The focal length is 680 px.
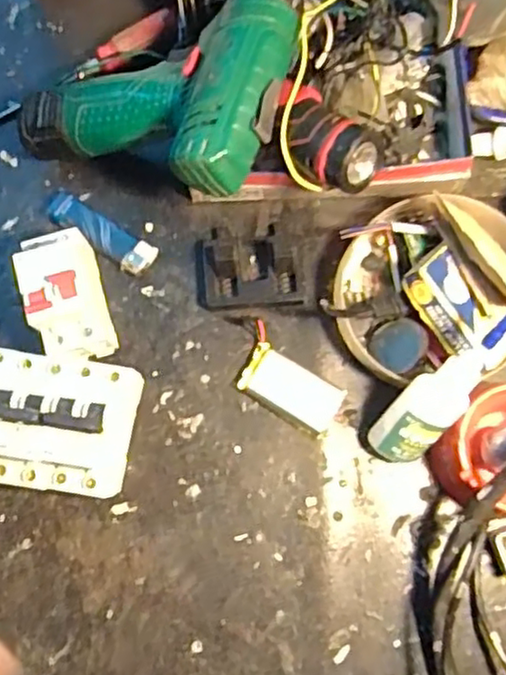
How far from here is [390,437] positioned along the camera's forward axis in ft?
1.41

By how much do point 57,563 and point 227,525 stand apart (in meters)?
0.11

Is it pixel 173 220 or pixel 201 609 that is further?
pixel 173 220

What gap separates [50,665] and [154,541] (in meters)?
0.09

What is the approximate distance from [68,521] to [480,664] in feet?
0.90

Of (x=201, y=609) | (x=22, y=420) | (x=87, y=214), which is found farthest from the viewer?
(x=87, y=214)

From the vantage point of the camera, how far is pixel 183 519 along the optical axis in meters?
0.45

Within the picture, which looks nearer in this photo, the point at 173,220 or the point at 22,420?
the point at 22,420

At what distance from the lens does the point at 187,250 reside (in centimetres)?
48.2

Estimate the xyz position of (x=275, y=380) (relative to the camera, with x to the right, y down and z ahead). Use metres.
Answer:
(0.015, 0.028, 0.460)

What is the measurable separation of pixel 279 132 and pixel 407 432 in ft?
0.67

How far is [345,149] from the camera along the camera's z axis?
1.289 ft

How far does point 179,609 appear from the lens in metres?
0.44

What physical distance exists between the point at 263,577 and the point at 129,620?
3.42 inches

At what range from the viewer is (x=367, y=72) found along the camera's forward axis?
445mm

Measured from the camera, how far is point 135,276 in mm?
477

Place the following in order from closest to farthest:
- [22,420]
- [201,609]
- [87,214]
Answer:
[22,420] < [201,609] < [87,214]

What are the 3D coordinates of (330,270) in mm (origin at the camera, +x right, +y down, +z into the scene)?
(55, -48, 482)

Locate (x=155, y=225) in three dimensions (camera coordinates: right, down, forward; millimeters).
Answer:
(-69, -80, 484)

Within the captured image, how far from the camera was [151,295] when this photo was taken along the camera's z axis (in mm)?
476

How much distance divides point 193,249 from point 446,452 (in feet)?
0.72

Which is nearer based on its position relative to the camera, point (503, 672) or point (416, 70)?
point (503, 672)

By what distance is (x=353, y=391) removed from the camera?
1.519 ft
